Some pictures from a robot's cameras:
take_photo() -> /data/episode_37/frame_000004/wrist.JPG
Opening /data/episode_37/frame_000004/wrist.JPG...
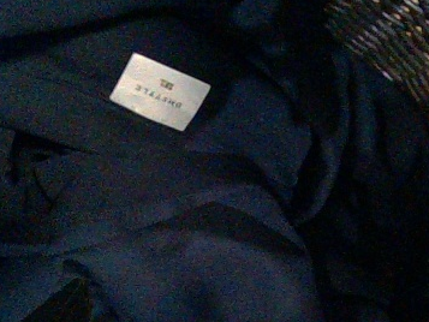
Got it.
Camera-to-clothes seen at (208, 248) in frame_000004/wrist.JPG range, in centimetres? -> 20.2
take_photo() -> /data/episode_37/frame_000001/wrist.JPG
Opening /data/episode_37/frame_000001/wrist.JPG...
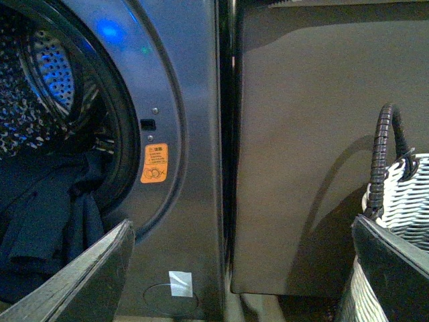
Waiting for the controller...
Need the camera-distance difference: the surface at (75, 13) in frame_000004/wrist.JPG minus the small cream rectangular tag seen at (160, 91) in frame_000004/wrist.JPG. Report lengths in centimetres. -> -3.5
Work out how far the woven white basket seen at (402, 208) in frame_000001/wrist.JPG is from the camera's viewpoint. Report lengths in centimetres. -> 37.7
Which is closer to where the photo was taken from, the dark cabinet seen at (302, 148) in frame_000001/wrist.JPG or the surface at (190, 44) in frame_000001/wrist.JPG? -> surface at (190, 44) in frame_000001/wrist.JPG
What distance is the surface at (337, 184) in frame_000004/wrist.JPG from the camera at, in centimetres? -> 25.7
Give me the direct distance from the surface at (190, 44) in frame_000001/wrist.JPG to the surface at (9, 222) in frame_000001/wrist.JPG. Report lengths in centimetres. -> 39.1
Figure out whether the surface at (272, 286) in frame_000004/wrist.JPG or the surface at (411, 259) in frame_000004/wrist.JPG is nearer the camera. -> surface at (272, 286) in frame_000004/wrist.JPG
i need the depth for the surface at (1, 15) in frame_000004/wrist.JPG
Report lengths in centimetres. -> 16.8
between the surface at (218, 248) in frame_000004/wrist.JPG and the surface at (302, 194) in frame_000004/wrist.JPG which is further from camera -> surface at (302, 194) in frame_000004/wrist.JPG
